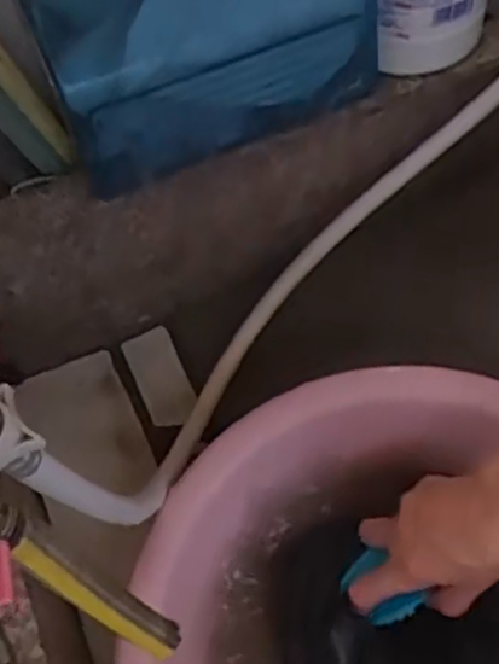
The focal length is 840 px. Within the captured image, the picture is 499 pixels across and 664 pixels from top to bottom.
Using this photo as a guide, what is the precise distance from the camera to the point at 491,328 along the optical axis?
741 mm

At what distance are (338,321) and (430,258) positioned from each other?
9.6cm

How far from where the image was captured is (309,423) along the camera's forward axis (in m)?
0.592

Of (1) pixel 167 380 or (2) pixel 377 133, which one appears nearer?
(2) pixel 377 133

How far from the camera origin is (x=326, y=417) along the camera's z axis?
589 mm

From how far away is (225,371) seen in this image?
706 mm

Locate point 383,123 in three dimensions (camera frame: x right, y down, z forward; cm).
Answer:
(10.2, -15.8, 62.3)

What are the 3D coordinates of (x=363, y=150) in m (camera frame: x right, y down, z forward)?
(0.090, -0.144, 0.650)

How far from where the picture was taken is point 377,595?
1.785 ft

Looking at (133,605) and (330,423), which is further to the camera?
(330,423)

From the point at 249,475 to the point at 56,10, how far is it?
0.333 m

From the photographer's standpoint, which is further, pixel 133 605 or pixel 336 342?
pixel 336 342

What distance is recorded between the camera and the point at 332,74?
0.565 metres

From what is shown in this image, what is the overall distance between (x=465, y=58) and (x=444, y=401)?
26.2 cm

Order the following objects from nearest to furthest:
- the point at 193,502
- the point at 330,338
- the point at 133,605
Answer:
1. the point at 133,605
2. the point at 193,502
3. the point at 330,338

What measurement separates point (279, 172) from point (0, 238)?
213mm

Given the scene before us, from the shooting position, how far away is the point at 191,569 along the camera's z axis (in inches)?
22.68

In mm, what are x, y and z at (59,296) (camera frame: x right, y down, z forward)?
(-148, -28, 662)

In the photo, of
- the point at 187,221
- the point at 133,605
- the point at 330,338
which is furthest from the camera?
the point at 330,338

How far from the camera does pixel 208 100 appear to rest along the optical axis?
1.772ft

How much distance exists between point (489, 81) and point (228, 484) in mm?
365

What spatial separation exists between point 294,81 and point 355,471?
11.04 inches

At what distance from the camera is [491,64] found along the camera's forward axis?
0.627 meters
